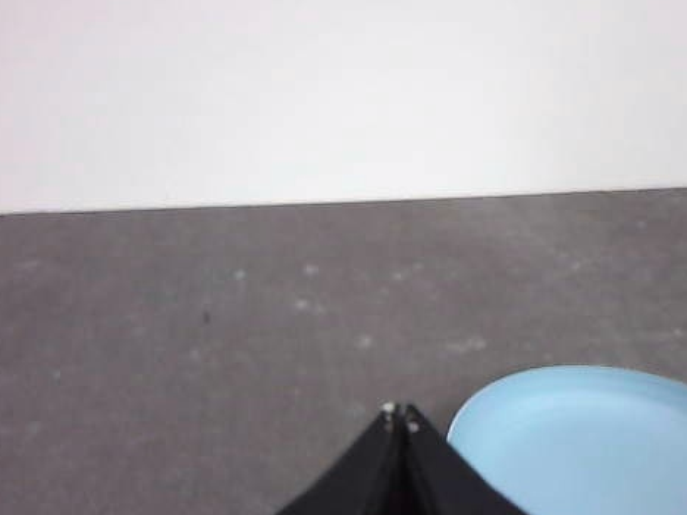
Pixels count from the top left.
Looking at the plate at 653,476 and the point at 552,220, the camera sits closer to the plate at 653,476.
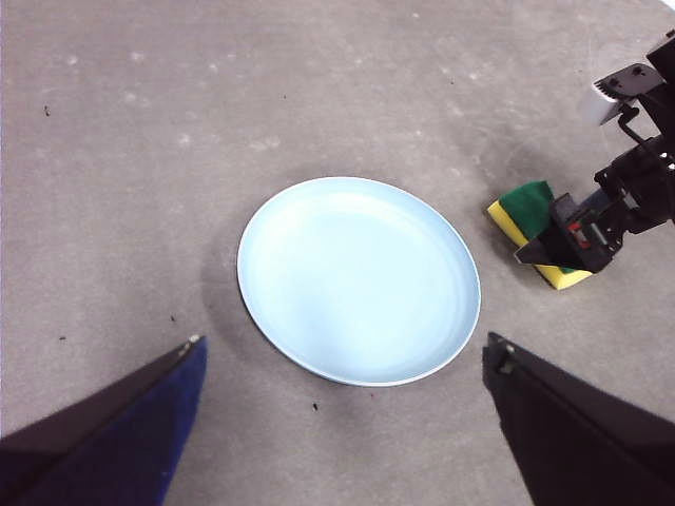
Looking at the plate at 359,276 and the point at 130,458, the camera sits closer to the point at 130,458.
